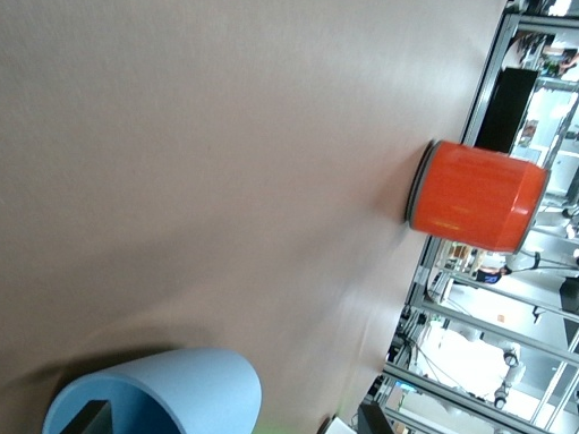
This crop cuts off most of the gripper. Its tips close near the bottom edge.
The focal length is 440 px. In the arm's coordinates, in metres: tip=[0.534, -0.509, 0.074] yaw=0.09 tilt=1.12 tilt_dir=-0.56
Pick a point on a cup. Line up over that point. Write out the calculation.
Cup: at (194, 423)
Spot straight below the gripper: (160, 388)
Offset right in the image ≈ 0.001 m
Offset up in the image ≈ -0.013 m
Image right, in the arm's axes = (cos(yaw), sin(yaw)) = (cos(0.09), sin(0.09)) = (0.996, 0.090)
Image up, in the arm's axes = (-sin(yaw), cos(yaw)) = (-0.090, 0.996)
Move = offset right × image right + offset up × image up = 0.001 × (0.996, 0.090) + (-0.013) × (-0.090, 0.996) = (0.002, -0.013) m
New position = tip + move = (0.534, -0.509) + (0.002, -0.013) = (0.536, -0.522) m
Distance to move = √(0.002² + (-0.013)²) = 0.013 m
Lined up before moving (within 0.02 m)? 0.013 < 0.02, so yes
